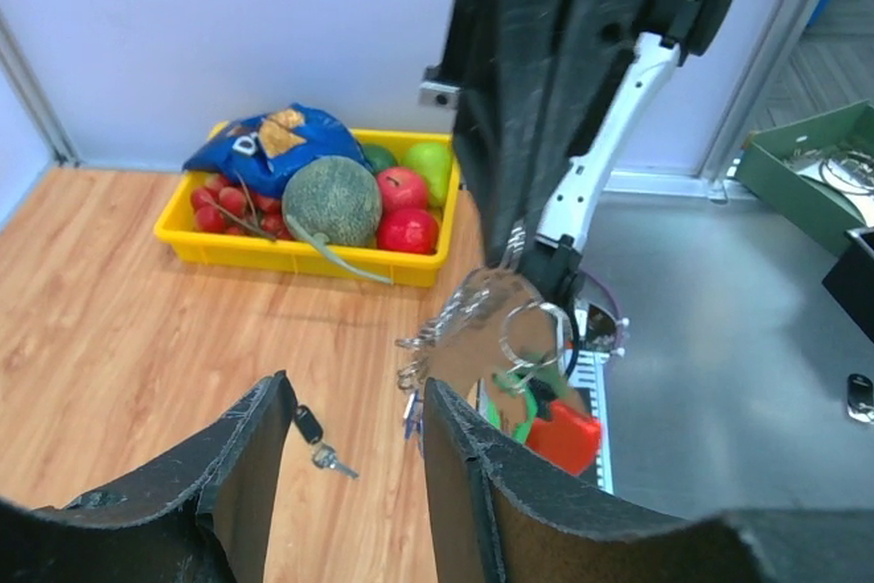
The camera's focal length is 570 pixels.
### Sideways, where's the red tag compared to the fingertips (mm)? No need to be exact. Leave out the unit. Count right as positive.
+78

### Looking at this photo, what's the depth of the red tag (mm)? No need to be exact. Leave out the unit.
213

